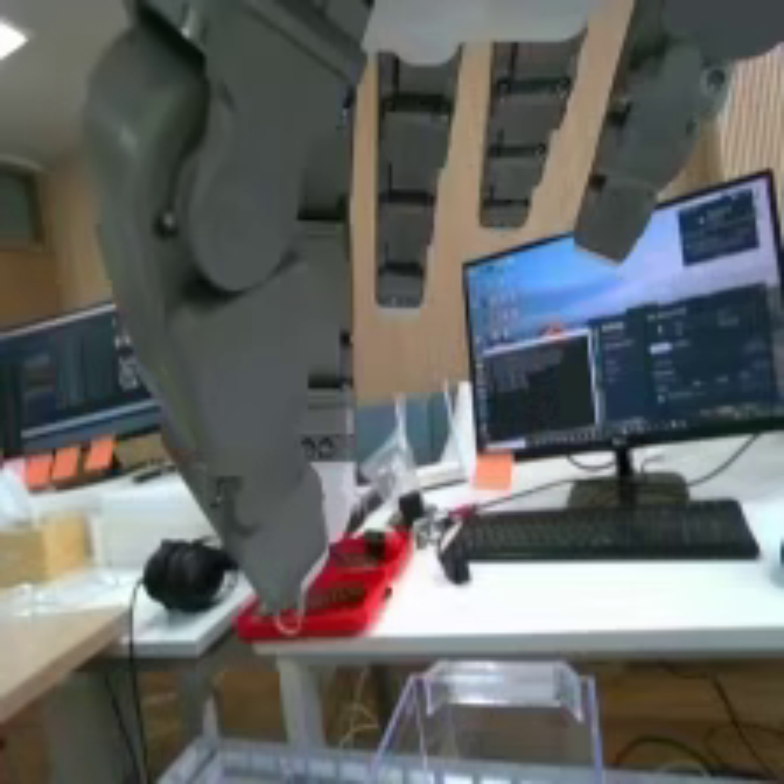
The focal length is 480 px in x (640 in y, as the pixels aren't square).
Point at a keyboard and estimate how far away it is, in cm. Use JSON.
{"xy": [698, 530], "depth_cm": 67.3}
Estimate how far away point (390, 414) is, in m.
2.551
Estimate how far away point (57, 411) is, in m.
1.537
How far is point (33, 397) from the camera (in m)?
1.558
